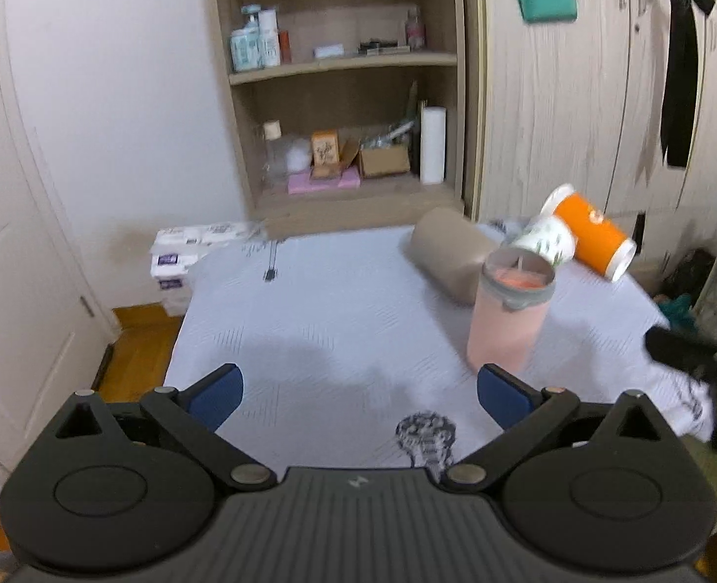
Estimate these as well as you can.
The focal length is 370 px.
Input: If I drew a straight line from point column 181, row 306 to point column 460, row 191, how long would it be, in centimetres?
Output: Looks like 84 cm.
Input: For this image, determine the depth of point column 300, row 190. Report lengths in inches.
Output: 33 in or so.
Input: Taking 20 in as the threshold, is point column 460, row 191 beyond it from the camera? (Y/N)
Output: Y.
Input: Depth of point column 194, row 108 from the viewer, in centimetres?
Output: Estimated at 91 cm.
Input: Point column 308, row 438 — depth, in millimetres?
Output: Roughly 287 mm.
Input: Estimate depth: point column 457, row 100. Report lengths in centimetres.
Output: Roughly 68 cm.
